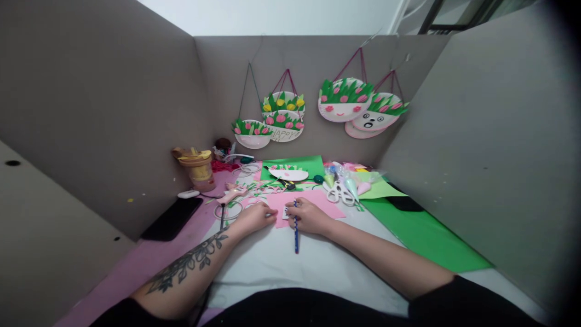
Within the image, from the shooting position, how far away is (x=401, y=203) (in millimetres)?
531

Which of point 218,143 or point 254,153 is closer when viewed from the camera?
point 218,143

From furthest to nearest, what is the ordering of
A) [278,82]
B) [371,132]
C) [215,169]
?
[371,132] → [215,169] → [278,82]

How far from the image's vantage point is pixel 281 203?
46.6 cm

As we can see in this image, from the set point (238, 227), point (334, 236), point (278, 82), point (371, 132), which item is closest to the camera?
point (238, 227)

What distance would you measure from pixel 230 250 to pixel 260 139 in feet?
1.741

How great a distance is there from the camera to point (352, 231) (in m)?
0.337

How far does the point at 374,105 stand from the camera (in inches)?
23.27

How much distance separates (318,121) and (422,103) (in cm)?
34.2

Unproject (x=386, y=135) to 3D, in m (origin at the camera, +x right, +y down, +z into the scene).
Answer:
(0.405, -0.162, 0.682)

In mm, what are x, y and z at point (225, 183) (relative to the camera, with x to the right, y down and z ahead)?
(-255, 105, 533)

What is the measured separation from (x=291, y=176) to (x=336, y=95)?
1.397 ft

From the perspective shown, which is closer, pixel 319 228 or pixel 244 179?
pixel 319 228

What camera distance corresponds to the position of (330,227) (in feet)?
1.110

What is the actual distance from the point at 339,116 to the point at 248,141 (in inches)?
15.60

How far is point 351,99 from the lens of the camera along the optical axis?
555 mm

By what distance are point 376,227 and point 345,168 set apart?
1.007 feet

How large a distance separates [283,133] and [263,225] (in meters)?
0.474

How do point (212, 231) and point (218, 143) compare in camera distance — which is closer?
point (212, 231)

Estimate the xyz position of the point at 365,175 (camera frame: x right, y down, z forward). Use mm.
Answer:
(305, 65, 647)

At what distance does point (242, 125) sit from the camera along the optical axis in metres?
0.610

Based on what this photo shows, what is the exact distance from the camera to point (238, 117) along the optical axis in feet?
1.958

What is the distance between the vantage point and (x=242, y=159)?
0.708m
